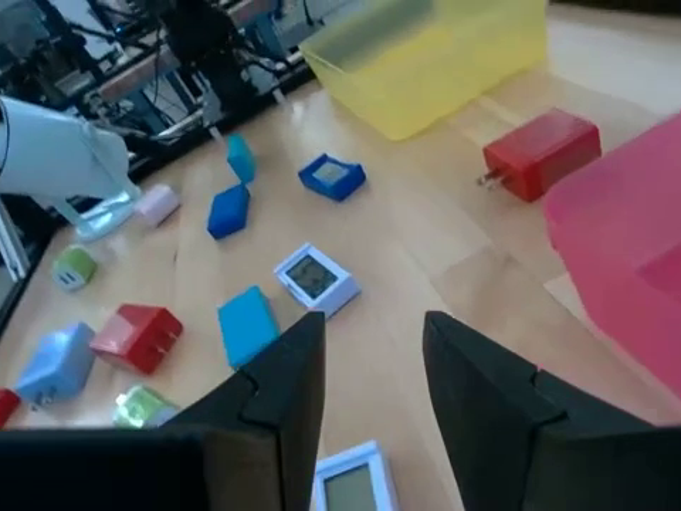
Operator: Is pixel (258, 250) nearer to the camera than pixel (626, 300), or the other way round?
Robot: Pixel (626, 300), I think.
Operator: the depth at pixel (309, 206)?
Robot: The depth is 0.415 metres.
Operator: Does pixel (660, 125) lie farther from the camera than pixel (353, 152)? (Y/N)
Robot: N.
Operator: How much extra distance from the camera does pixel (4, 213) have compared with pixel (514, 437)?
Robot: 0.556 metres farther.
